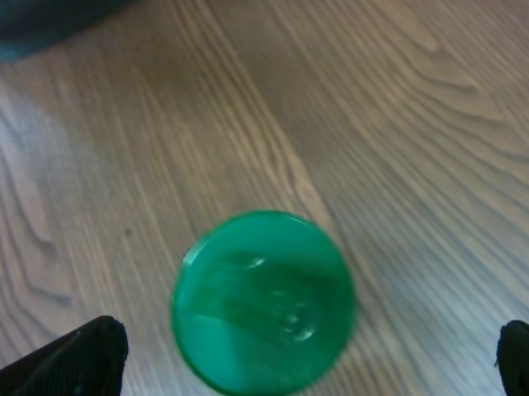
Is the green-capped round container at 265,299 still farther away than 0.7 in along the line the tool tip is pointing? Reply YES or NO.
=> YES
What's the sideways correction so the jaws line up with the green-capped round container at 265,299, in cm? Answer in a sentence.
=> The lateral move that lines the hand up with the green-capped round container at 265,299 is 1.9 cm left.
